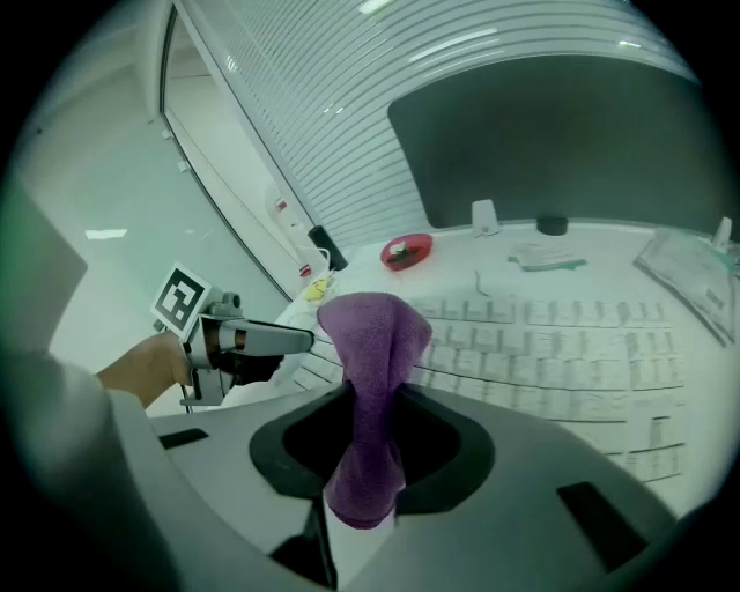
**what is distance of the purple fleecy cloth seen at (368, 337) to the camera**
Around 10.2 centimeters

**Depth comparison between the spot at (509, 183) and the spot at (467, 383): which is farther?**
The spot at (509, 183)

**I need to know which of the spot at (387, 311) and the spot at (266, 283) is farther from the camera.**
The spot at (266, 283)

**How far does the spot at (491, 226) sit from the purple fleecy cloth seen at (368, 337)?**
Around 29.2 centimeters

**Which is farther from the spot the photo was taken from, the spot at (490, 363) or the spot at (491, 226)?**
The spot at (491, 226)

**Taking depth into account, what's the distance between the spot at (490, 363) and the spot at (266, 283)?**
Around 148.8 centimeters

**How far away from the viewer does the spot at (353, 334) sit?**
Around 10.5 centimeters

